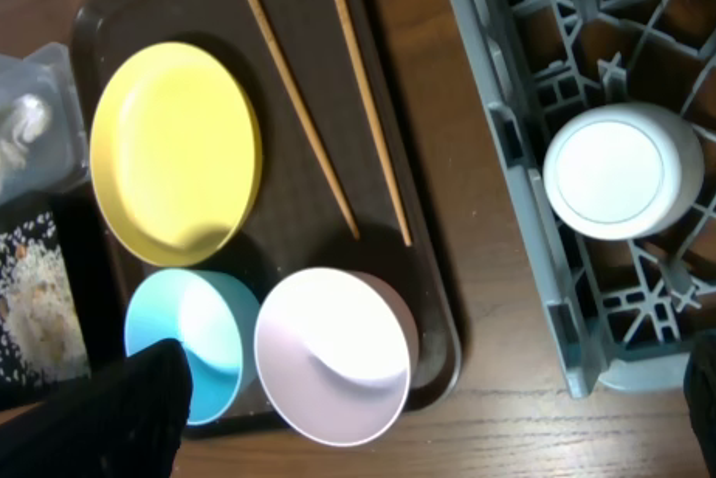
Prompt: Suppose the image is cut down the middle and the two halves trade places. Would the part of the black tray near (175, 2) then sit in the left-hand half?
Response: no

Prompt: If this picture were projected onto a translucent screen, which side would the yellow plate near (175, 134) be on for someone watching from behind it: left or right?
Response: right

